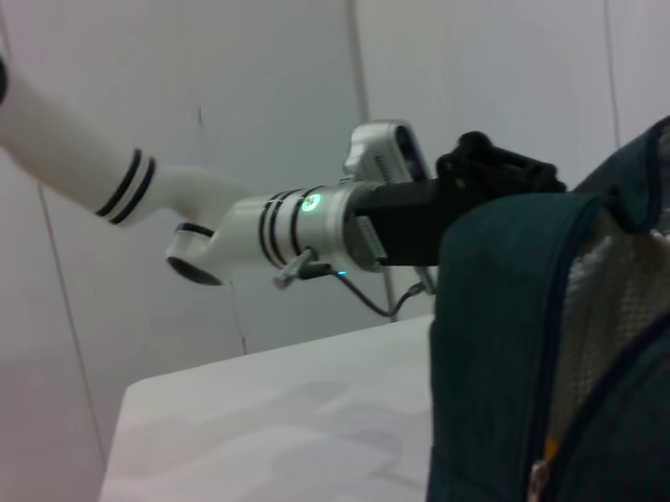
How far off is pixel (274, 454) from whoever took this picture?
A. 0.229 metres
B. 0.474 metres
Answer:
B
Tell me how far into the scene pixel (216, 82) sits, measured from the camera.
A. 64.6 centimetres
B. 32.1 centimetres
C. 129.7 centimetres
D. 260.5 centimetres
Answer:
C
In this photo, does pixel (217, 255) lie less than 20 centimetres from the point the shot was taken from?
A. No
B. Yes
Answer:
A
